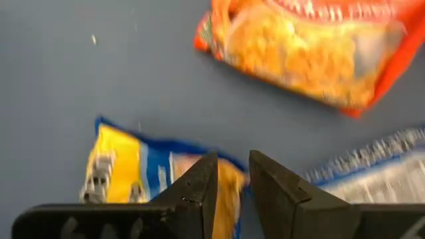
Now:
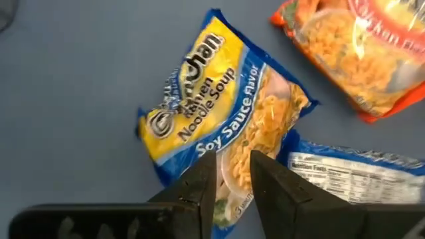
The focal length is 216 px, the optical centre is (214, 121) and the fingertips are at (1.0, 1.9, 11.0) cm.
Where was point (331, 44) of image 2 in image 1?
[267, 50]
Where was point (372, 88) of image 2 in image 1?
[337, 79]
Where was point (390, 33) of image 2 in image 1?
[327, 9]
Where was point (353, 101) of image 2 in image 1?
[323, 103]
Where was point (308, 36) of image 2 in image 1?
[237, 50]
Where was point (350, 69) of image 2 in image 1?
[301, 68]
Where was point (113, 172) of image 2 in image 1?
out of view
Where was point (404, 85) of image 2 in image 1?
[375, 60]
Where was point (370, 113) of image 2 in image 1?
[351, 108]
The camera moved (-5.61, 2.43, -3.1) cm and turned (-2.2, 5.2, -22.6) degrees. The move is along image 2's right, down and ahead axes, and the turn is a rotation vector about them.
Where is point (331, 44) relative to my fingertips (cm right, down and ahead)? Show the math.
In image 1: (267, 50)
Lens distortion: small
Without the rotation = (267, 50) rotated by (2.2, -5.2, 22.6) degrees = (272, 65)
Shift in x = 272 - 331 = -59 px
Pixels from centre = 272 - 214 = 58 px
Depth = (focal length × move right - pixels from centre × move ahead) / shift = (216 × (-5.61) - 58 × (-3.1)) / (-59) = (-1211.76 - (-179.8)) / (-59) = -1031.96 / (-59) = 17.5 cm
Right of the camera = (x - centre x) × depth / focal length = (331 - 214) × 17.5 / 216 = 9.5 cm
Down from the camera = (y - centre y) × depth / focal length = (44 - 121) × 17.5 / 216 = -6.2 cm
Offset = (right, down, depth) - fingertips = (9.5, -6.2, 17.5) - (1.0, 1.9, 11.0) = (8.5, -8.1, 6.5) cm
Between the fingers? no
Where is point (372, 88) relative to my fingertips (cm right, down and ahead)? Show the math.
In image 1: (337, 79)
Lens distortion: small
Without the rotation = (337, 79) rotated by (2.2, -5.2, 22.6) degrees = (321, 118)
Shift in x = 321 - 372 = -51 px
Pixels from centre = 321 - 214 = 107 px
Depth = (focal length × move right - pixels from centre × move ahead) / shift = (216 × (-5.61) - 107 × (-3.1)) / (-51) = (-1211.76 - (-331.7)) / (-51) = -880.06 / (-51) = 17.3 cm
Right of the camera = (x - centre x) × depth / focal length = (372 - 214) × 17.3 / 216 = 12.7 cm
Down from the camera = (y - centre y) × depth / focal length = (88 - 121) × 17.3 / 216 = -2.6 cm
Offset = (right, down, depth) - fingertips = (12.7, -2.6, 17.3) - (1.0, 1.9, 11.0) = (11.7, -4.5, 6.3) cm
Between the fingers? no
